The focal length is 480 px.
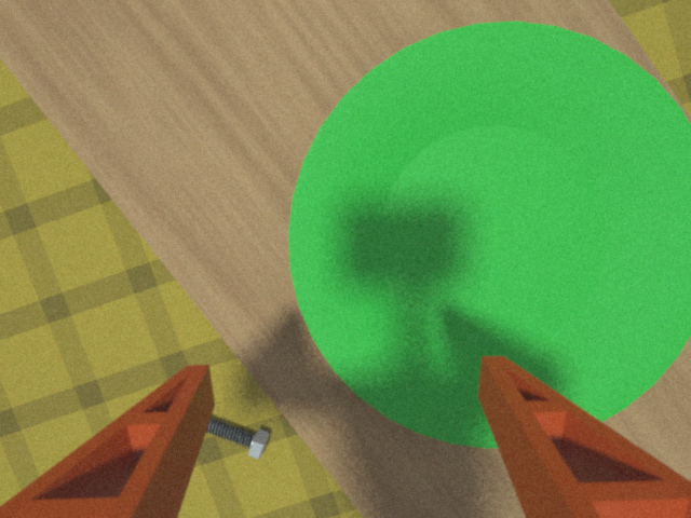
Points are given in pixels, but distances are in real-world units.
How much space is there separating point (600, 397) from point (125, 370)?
22.2 centimetres

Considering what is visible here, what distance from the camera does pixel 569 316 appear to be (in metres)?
0.224

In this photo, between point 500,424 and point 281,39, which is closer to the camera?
point 500,424

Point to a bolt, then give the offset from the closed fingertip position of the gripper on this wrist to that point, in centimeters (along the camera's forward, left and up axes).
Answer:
(240, 436), offset (12.2, 5.0, -5.7)

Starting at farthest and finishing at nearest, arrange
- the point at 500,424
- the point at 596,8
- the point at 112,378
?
the point at 112,378
the point at 596,8
the point at 500,424

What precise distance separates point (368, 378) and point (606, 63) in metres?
0.167

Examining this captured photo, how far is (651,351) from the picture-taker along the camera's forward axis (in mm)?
212

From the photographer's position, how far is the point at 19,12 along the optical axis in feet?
0.728

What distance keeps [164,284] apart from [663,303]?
0.746ft

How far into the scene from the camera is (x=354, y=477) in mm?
237

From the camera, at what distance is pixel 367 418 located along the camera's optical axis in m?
0.234

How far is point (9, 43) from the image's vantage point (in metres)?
0.223

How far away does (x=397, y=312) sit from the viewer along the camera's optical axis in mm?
224

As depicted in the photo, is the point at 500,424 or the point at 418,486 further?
the point at 418,486

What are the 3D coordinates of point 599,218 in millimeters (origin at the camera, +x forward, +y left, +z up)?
(219, -115, 18)

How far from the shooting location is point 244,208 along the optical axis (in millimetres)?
227

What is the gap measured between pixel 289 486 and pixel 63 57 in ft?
0.756

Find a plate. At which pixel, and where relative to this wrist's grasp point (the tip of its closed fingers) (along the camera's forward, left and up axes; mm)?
[497, 226], offset (112, -69, 43)

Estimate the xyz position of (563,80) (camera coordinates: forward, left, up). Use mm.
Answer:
(206, -92, 76)
